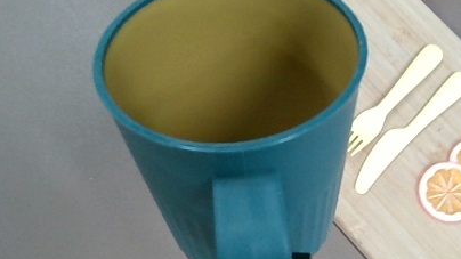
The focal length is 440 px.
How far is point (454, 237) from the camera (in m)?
0.416
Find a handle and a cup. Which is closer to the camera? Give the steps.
Handle: pixel (428, 58), depth ≈ 46.3 cm
Cup: pixel (227, 72), depth ≈ 18.4 cm
Depths: 18.4 < 46.3
Answer: cup
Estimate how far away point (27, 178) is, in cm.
39.6
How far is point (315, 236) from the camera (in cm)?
16.4
